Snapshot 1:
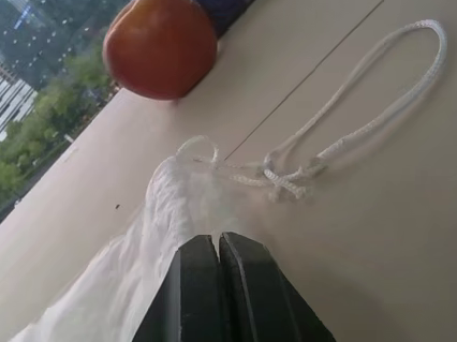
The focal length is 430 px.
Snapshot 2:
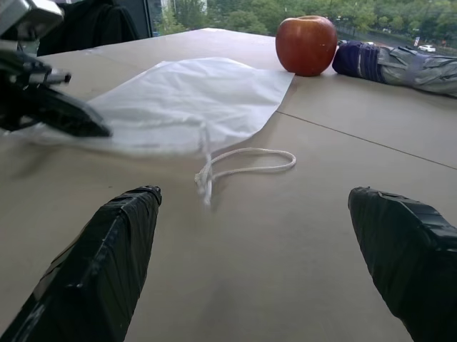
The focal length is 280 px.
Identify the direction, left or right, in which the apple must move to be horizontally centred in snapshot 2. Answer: left
